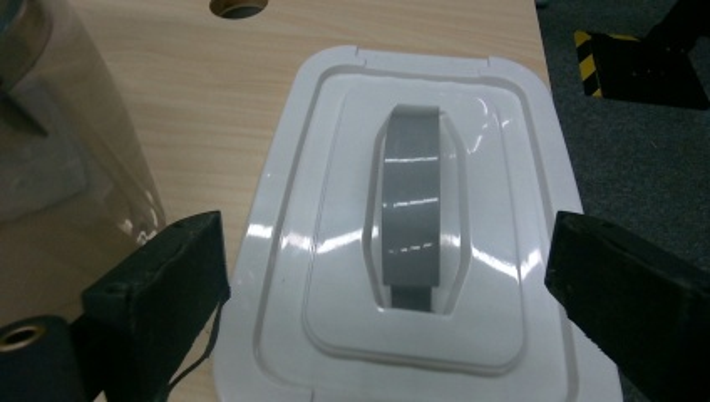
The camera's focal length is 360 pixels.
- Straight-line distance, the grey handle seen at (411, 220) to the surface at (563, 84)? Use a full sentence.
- The real-world distance between the grey handle seen at (411, 220) and the surface at (563, 84) is approximately 127.8 centimeters.
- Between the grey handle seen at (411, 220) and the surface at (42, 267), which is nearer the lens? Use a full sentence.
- Between the surface at (42, 267) and the grey handle seen at (411, 220), the one that comes first in depth is the grey handle seen at (411, 220).
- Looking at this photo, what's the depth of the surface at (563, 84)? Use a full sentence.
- From the viewpoint of this photo, the surface at (563, 84) is 117.7 centimeters away.
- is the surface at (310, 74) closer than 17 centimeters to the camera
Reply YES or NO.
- NO.
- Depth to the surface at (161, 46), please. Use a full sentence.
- Along the camera's viewing axis, the surface at (161, 46) is 27.8 centimeters out.
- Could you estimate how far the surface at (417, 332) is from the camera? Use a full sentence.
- In camera coordinates, the surface at (417, 332) has a depth of 15.7 centimeters.
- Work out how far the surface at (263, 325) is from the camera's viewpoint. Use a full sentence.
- From the viewpoint of this photo, the surface at (263, 325) is 16.5 centimeters away.
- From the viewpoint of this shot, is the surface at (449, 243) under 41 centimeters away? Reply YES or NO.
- YES.
